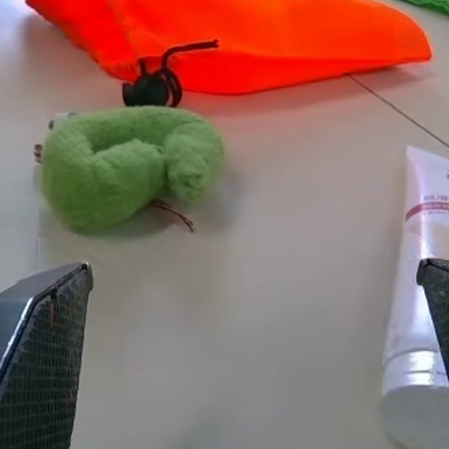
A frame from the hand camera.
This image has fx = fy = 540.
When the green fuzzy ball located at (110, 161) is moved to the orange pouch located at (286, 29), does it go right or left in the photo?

right

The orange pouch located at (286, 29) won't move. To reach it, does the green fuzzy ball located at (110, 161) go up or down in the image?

up

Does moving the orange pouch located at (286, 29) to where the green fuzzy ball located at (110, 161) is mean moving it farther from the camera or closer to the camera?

closer

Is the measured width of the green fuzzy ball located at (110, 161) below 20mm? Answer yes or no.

no

